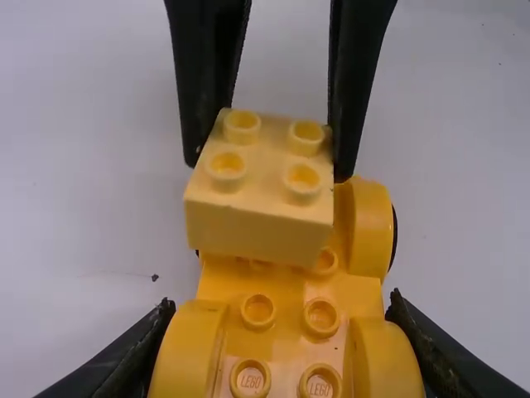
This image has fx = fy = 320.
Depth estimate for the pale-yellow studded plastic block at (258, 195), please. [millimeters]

73

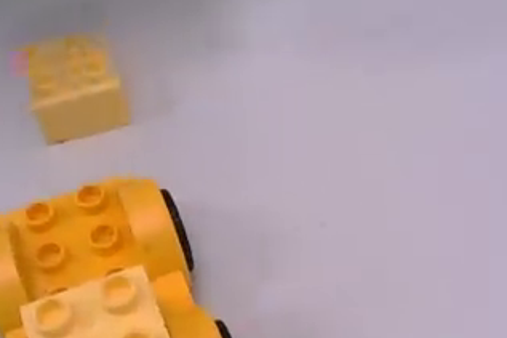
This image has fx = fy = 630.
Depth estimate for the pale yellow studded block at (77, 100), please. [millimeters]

221

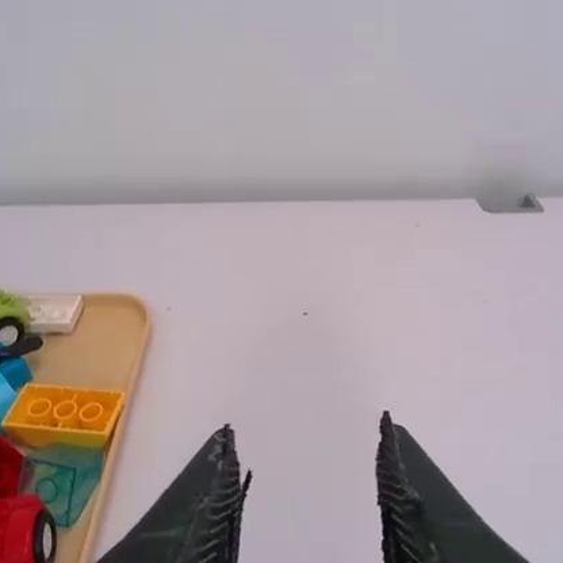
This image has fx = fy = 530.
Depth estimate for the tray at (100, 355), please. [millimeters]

379

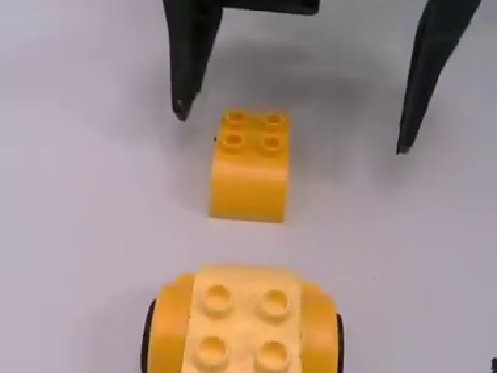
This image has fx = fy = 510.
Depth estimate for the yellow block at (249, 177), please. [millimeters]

211

